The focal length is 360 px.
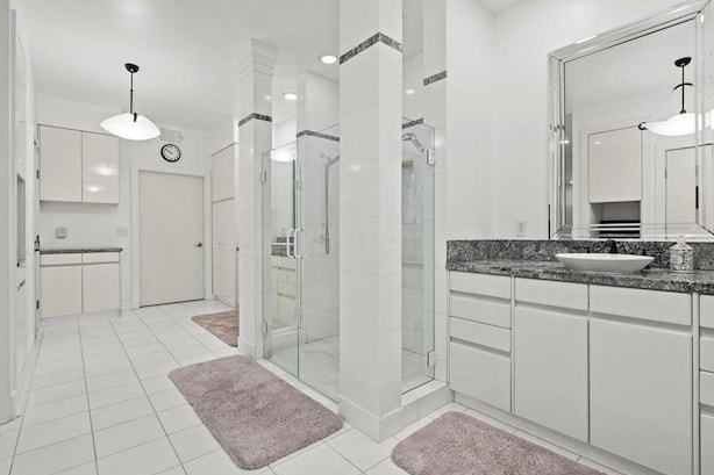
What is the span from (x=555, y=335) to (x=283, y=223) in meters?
2.15

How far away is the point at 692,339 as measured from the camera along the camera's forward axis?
1.37 m

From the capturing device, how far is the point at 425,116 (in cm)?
246

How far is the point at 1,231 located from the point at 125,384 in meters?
1.27

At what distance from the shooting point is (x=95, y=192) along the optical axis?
183 inches

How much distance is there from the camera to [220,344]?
11.6 feet

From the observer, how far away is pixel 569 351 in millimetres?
1704

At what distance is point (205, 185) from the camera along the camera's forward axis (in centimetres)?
591

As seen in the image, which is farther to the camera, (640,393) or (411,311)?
(411,311)

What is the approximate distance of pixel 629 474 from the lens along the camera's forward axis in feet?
5.11

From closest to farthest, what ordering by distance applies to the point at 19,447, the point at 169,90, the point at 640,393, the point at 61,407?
1. the point at 640,393
2. the point at 19,447
3. the point at 61,407
4. the point at 169,90

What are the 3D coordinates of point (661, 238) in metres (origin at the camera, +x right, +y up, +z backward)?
(1.71, -0.01, -1.98)

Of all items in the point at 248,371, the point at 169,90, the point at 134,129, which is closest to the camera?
the point at 248,371

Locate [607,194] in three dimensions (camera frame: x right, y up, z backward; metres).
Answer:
(1.57, 0.27, -2.21)

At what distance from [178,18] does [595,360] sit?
3.59 m

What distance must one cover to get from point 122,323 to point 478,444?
14.3ft

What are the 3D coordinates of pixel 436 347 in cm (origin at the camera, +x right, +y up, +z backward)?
(53, -73, -236)

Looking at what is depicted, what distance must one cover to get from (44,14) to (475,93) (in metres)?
3.31

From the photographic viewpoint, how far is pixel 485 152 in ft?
8.56

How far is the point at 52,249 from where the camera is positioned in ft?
14.2

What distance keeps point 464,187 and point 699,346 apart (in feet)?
4.74

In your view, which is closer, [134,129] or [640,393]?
[640,393]

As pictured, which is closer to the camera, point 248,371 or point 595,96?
point 595,96
